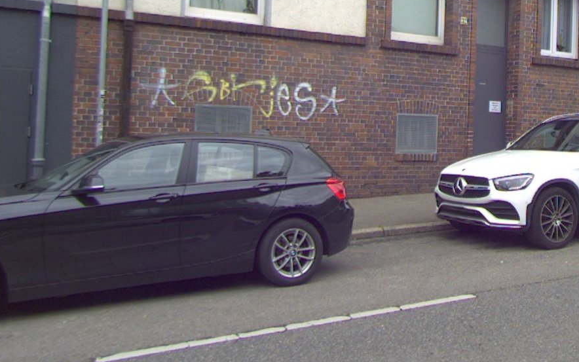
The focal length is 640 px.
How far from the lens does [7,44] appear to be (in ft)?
29.7

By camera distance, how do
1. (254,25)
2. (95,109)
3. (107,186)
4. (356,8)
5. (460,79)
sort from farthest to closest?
1. (460,79)
2. (356,8)
3. (254,25)
4. (95,109)
5. (107,186)

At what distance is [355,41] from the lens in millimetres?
10903

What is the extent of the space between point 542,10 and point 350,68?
5.27 meters

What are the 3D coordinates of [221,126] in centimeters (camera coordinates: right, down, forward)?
(-103, -82, 1025)

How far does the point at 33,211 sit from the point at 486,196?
15.7 feet

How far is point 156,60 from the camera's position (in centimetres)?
973

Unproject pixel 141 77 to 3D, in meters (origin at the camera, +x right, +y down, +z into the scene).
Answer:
(-2.11, -1.46, 9.73)

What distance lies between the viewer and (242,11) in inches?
409

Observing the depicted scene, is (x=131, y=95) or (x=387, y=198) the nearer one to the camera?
(x=131, y=95)

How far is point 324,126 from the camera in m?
10.8

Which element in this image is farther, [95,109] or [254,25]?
[254,25]

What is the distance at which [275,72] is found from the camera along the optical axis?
410 inches

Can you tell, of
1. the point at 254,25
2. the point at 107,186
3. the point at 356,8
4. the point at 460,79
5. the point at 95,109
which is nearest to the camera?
the point at 107,186

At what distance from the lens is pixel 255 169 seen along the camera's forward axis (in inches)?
269

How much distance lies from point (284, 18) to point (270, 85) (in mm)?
1080

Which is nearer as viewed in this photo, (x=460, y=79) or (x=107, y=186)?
(x=107, y=186)

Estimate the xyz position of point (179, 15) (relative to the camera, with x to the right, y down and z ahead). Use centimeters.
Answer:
(-159, -236, 972)

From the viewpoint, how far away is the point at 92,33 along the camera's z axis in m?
9.42

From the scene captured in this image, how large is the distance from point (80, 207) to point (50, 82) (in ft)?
14.2

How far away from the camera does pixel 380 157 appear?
37.2 feet

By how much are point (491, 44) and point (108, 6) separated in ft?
23.5

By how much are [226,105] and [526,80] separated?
6.10m
